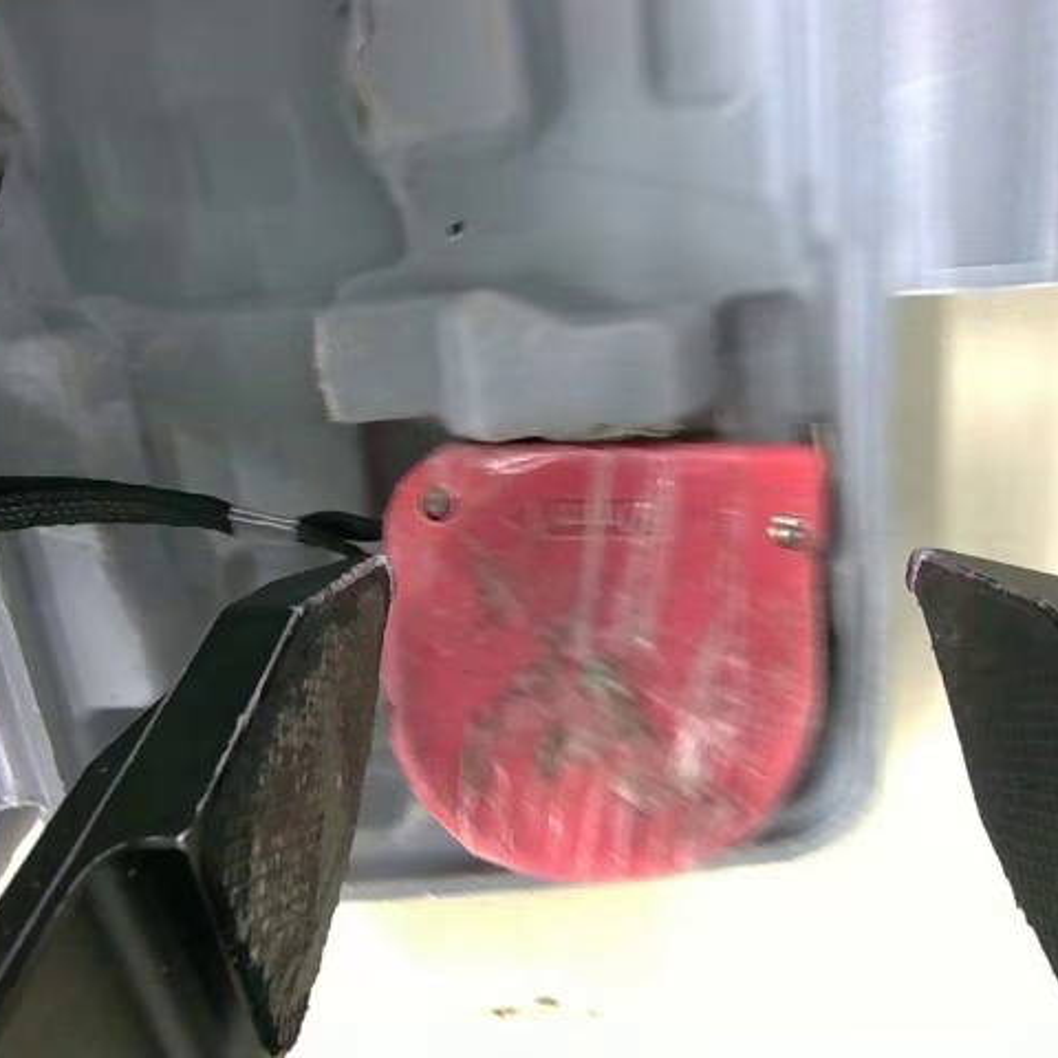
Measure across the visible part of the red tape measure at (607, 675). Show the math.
True size ≈ 5.7 cm
Opposite edges: (607, 444), (607, 880)
Apparent size = 880 - 444 = 436 px
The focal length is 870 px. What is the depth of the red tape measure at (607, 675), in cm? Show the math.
Depth = focal length × true size / apparent size = 870 × 5.7 / 436 = 11.4 cm
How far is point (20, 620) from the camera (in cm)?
11.8
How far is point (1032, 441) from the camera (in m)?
0.12
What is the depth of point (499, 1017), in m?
0.15
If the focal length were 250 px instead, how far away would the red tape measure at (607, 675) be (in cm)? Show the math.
Depth = focal length × true size / apparent size = 250 × 5.7 / 436 = 3.3 cm
